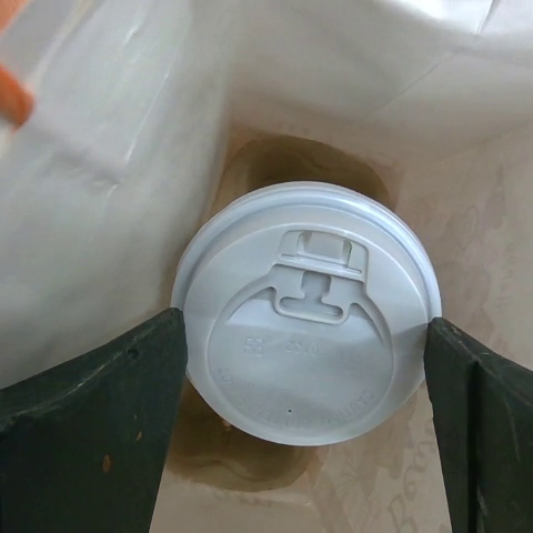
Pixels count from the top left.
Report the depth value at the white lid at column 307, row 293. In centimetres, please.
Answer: 14.3 centimetres
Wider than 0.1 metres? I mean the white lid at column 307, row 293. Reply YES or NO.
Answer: NO
